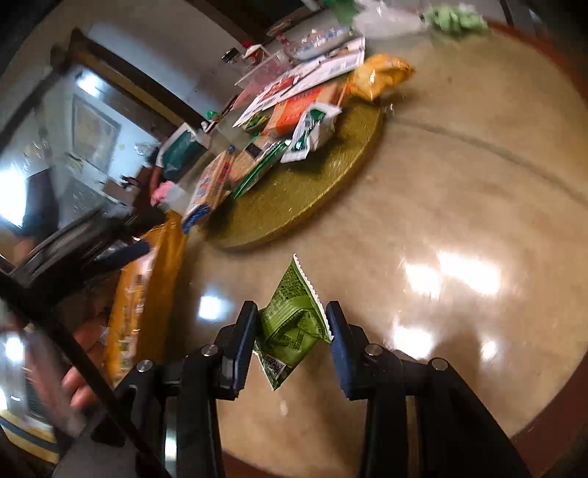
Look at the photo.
The round gold mat at pixel (x=312, y=184) sits twenty-one centimetres from the camera.
Between pixel (x=114, y=262) and the small green snack packet at pixel (x=292, y=323), the object deeper in the scene is pixel (x=114, y=262).
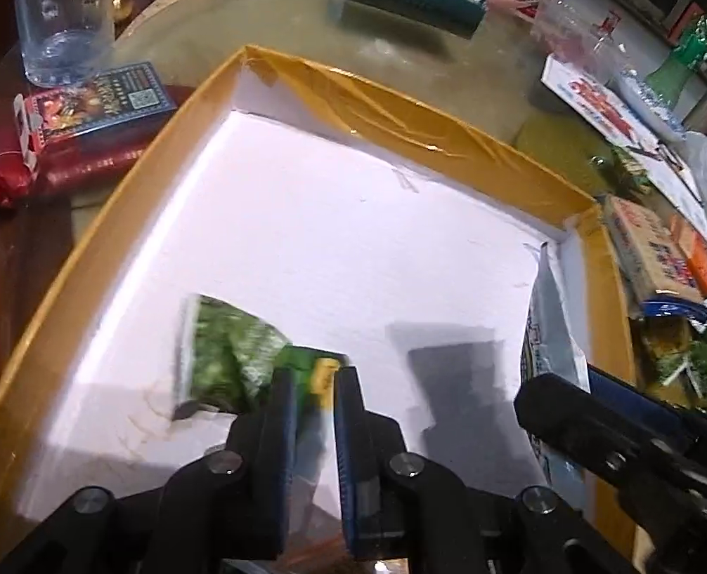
The yellow-rimmed tray at pixel (x=414, y=111) sits twenty-one centimetres from the camera.
Between the red pack at pixel (x=83, y=126) and the green pea packet at pixel (x=239, y=364), the object deeper in the scene is the red pack.
